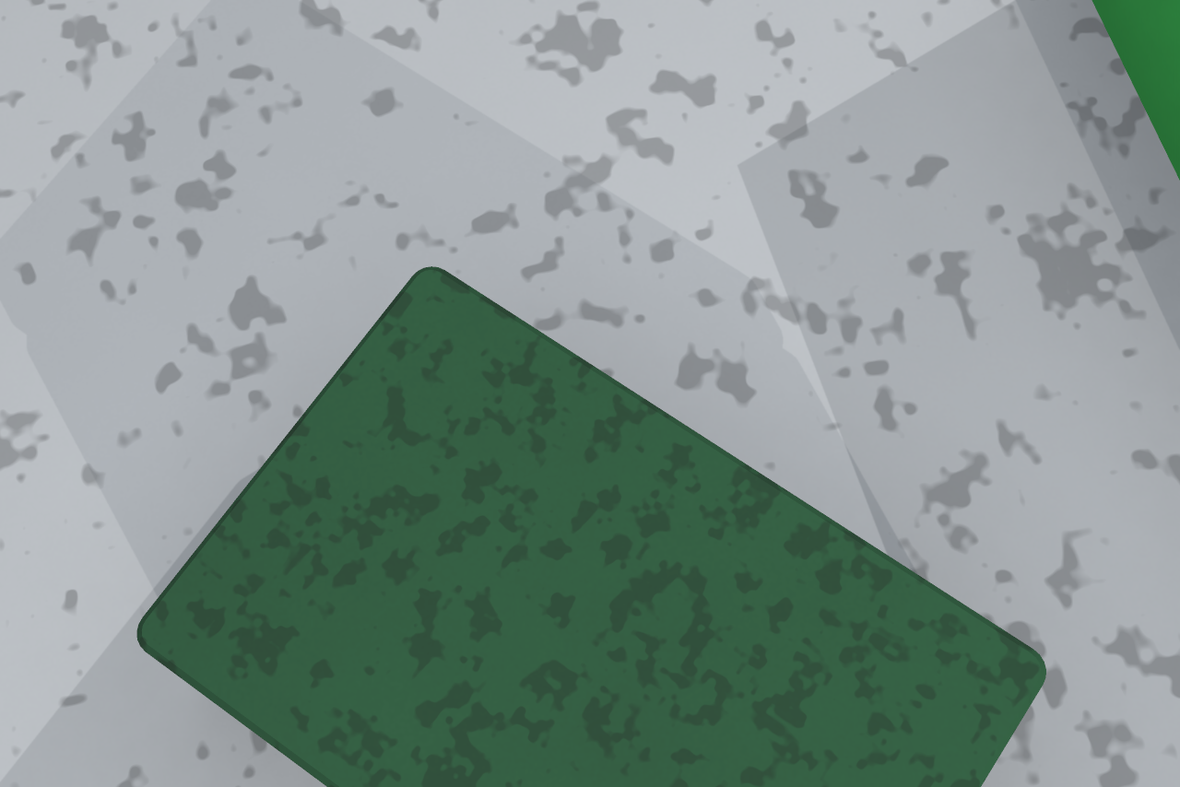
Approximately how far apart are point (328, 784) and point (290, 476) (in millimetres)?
45

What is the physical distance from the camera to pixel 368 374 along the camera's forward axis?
0.243 metres

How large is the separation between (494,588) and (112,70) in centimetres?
13.8

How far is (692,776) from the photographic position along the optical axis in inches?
8.75

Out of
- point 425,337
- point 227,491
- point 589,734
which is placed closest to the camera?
point 589,734

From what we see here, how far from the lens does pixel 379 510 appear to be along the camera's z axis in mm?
236

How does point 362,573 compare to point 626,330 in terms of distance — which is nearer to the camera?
point 362,573

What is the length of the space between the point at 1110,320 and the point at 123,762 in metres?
0.182

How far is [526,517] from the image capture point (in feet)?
0.771

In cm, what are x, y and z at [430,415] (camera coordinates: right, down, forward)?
(-2.4, 0.3, 24.1)

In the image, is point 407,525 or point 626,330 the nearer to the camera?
point 407,525

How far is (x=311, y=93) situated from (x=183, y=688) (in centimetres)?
11.1

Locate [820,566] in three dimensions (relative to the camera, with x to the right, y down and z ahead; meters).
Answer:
(0.033, 0.025, 0.231)

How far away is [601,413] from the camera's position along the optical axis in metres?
0.240

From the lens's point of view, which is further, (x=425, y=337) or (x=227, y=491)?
(x=227, y=491)

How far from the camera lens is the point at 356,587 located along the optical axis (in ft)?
0.762

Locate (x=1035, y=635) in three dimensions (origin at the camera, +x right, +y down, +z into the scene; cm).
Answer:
(7.3, 3.9, 26.6)

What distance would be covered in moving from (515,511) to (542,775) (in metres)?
0.038

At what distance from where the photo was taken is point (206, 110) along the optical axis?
0.993 ft

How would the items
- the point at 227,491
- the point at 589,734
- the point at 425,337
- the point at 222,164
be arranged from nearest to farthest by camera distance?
the point at 589,734, the point at 425,337, the point at 227,491, the point at 222,164

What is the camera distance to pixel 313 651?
0.229m

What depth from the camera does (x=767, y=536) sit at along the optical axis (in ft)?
0.765

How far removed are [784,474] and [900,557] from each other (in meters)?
0.024
